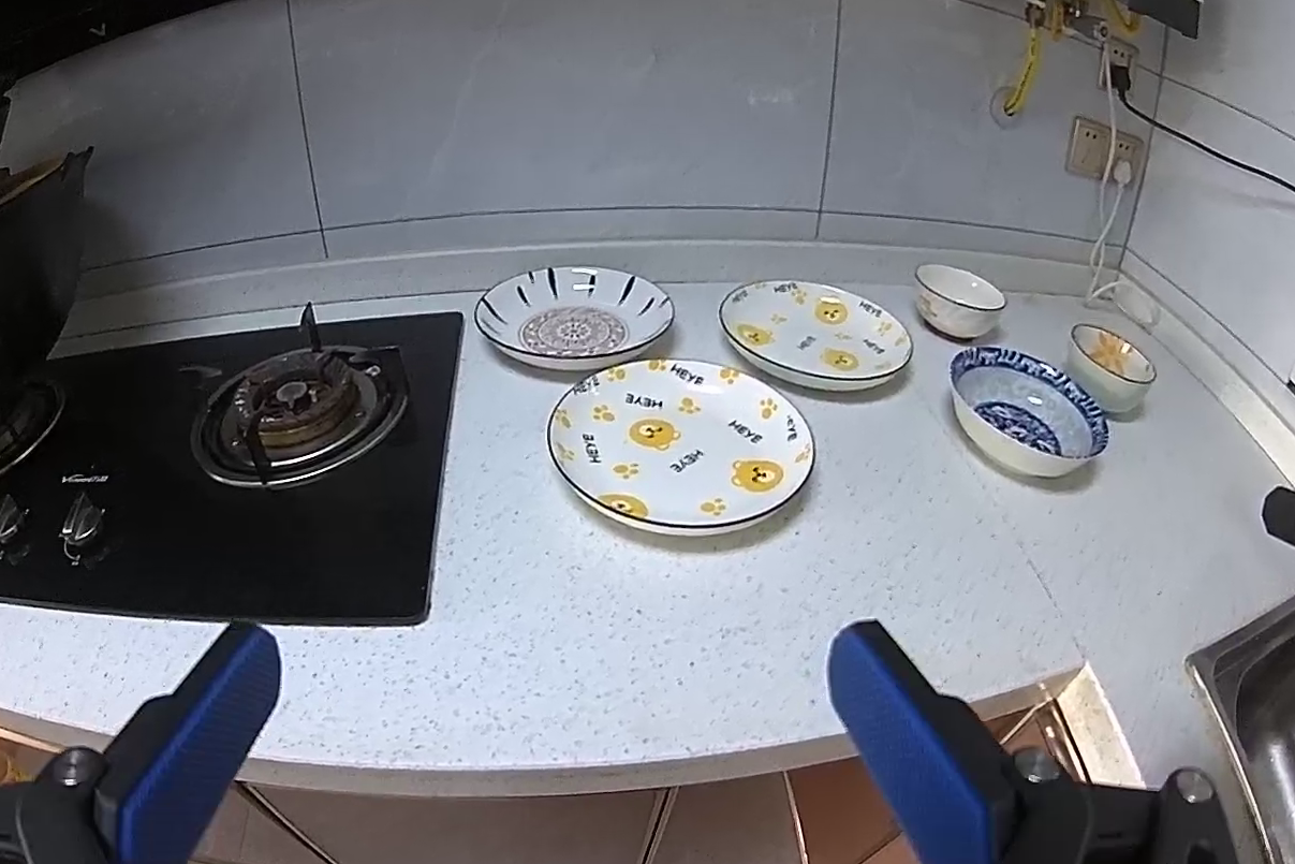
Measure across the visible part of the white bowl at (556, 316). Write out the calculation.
Actual span ≈ 21.6 cm
Edge pixels: (474, 317), (670, 323)
Span in the image = √((670 - 474)² + (323 - 317)²) = 196 px
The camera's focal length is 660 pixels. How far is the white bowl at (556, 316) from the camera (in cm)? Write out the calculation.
Distance from the camera = focal length · actual span / span in the image = 660 · 21.6 / 196 = 72.7 cm
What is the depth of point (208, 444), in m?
0.55
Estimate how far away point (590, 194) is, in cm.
74.4
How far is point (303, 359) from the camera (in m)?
0.61
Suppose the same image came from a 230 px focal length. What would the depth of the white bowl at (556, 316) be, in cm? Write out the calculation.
Distance from the camera = focal length · actual span / span in the image = 230 · 21.6 / 196 = 25.3 cm
